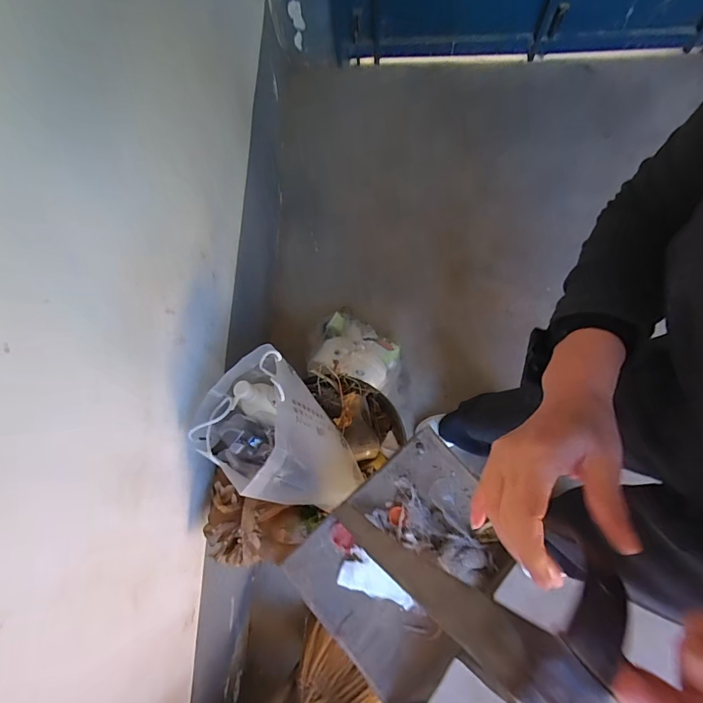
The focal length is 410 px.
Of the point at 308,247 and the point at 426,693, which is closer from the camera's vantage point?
the point at 426,693

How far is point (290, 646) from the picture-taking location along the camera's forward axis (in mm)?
1074

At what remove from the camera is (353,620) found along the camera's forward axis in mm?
620

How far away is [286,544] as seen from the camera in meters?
0.722

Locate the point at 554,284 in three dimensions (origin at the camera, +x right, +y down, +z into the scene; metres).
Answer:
(0.651, -0.214, 1.324)

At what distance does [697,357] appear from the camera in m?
0.280

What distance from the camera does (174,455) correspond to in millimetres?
666

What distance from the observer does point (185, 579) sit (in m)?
0.711

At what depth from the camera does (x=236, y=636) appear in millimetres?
997

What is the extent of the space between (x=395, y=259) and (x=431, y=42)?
0.795 meters

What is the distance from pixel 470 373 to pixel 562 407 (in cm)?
102.5

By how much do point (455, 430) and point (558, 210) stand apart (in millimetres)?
1088

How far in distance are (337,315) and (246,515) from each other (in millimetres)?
691

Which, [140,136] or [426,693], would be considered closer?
[426,693]

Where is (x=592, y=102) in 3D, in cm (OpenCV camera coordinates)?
(92.6, -95.5, 158.9)

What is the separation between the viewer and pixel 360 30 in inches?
67.78

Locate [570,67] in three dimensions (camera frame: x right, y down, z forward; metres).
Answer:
(0.824, -1.071, 1.561)

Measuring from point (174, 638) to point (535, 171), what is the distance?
181.9 centimetres

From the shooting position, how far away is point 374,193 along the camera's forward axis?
193.0cm

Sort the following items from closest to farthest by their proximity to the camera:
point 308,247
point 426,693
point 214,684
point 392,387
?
point 426,693 → point 214,684 → point 392,387 → point 308,247

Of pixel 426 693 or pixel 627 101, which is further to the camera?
pixel 627 101

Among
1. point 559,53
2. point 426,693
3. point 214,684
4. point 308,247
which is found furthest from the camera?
point 559,53

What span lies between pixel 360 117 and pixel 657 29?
45.18 inches
